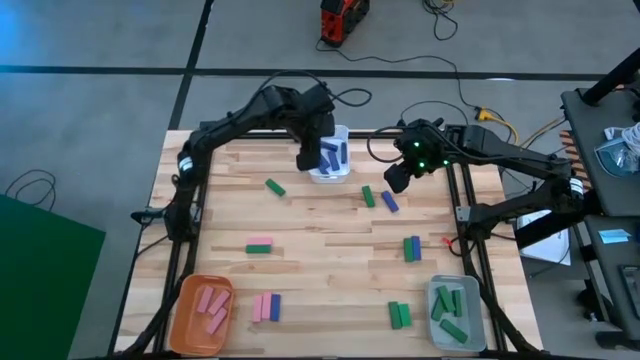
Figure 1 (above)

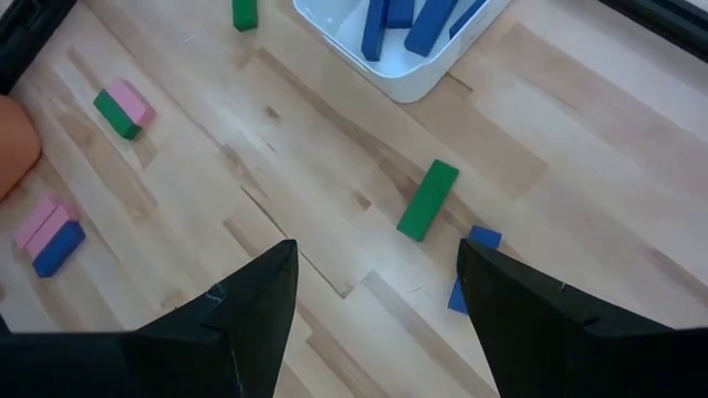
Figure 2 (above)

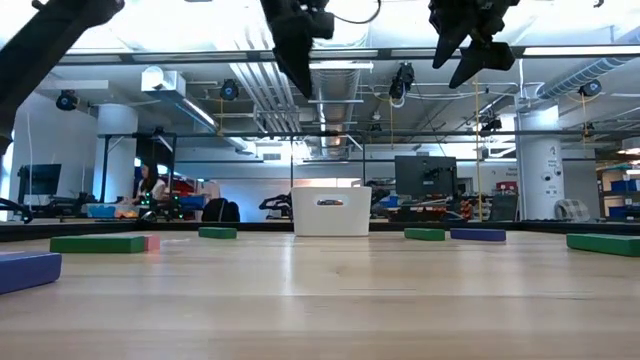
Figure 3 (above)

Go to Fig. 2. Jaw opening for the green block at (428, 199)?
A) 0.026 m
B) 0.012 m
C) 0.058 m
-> A
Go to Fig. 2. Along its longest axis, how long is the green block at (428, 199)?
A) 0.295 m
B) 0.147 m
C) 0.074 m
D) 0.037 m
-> C
